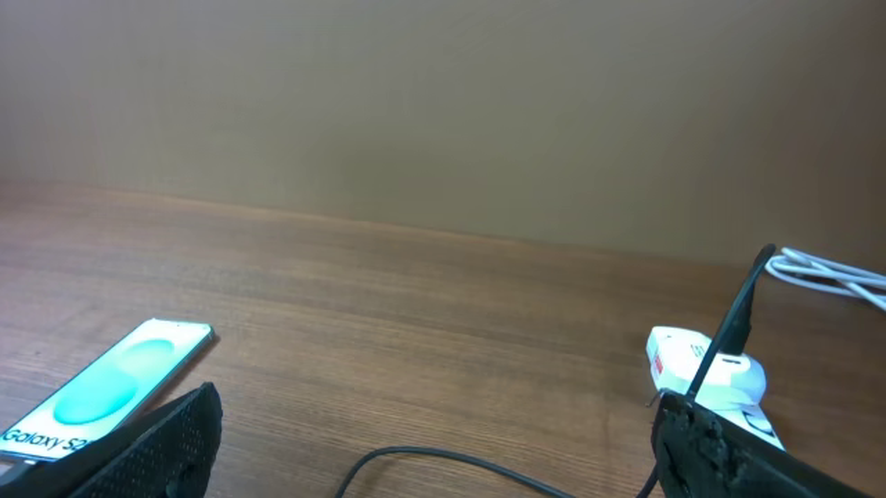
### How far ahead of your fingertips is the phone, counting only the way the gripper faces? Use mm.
About 175 mm.

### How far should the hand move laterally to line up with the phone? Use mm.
Left: 245 mm.

